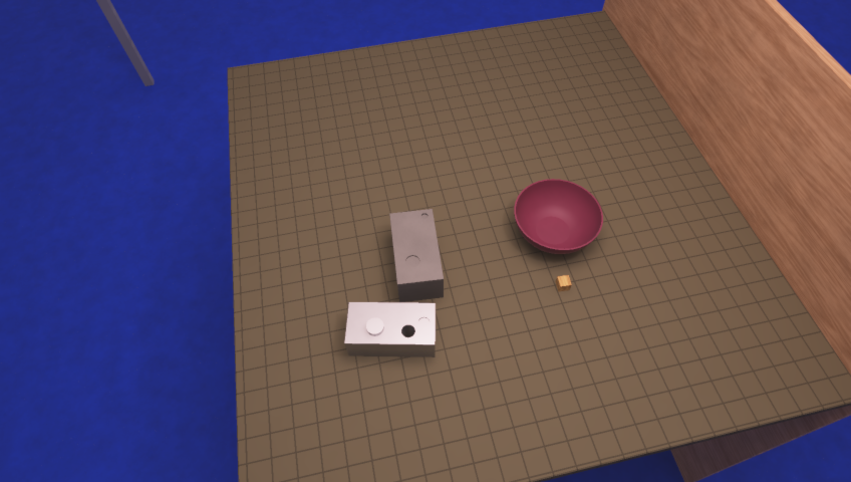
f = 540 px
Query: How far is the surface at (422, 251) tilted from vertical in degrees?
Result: 89
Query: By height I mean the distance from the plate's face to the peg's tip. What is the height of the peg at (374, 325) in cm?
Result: 0.9
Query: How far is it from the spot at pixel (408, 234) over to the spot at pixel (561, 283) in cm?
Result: 30.2
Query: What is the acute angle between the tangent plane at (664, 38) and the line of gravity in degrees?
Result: 0
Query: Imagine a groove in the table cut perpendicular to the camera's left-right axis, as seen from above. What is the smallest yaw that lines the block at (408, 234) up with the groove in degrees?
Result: 6
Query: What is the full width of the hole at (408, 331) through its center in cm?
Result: 2.4
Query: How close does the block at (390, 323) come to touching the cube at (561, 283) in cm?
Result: 24.1
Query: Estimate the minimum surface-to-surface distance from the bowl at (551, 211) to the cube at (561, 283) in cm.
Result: 4.1
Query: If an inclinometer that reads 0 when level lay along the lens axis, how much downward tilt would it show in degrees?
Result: 57
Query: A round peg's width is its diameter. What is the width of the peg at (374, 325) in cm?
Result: 3.0
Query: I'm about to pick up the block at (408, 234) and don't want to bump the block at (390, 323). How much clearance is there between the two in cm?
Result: 2.9
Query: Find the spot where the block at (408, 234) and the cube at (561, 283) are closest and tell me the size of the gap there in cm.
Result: 21.9
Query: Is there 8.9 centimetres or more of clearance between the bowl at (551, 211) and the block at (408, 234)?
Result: yes
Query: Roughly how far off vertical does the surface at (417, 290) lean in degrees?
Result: 0
